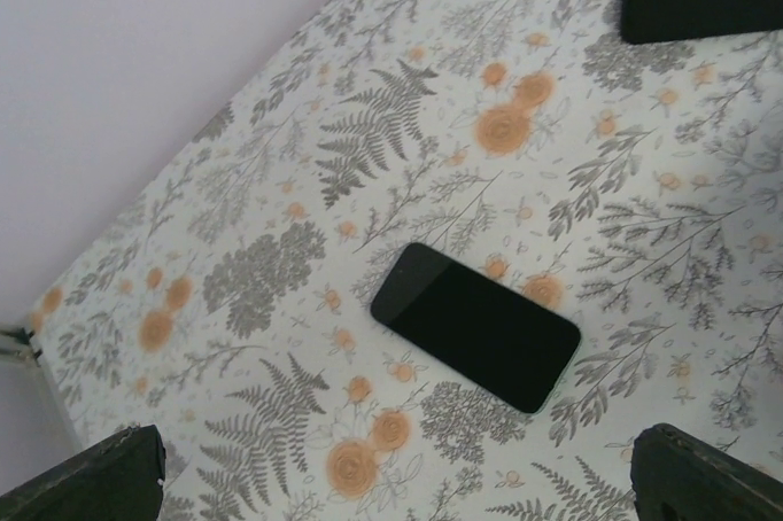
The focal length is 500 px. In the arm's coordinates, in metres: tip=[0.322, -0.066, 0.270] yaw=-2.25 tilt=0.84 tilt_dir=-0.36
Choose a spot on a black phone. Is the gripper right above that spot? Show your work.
Black phone: pixel (487, 332)
Going straight down, the gripper lands at: (533, 452)
Gap right in the image ≈ -0.023 m
Gap up in the image ≈ 0.081 m
Image right, in the arm's axes = (cos(yaw), sin(yaw)) = (cos(-2.25), sin(-2.25)) = (-0.628, -0.778)
Image up, in the arm's axes = (-sin(yaw), cos(yaw)) = (0.778, -0.628)
Move = gap right · image right + gap up · image up = -0.023 · (-0.628, -0.778) + 0.081 · (0.778, -0.628) = (0.077, -0.033) m
Goal = tip + move = (0.322, -0.066) + (0.077, -0.033) = (0.399, -0.099) m
Distance to move = √(0.077² + (-0.033)²) = 0.084 m
Lined up (within 0.02 m)? 0.084 ≥ 0.02, so no
